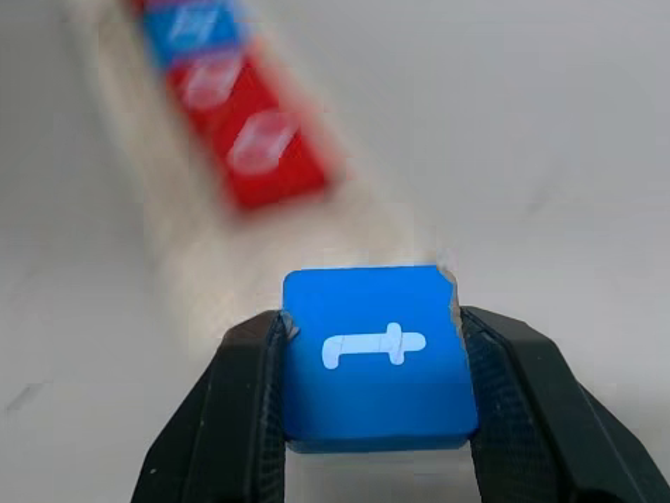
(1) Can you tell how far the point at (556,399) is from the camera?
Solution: 0.068 m
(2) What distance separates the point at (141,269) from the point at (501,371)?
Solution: 0.095 m
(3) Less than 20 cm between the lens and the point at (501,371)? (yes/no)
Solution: yes
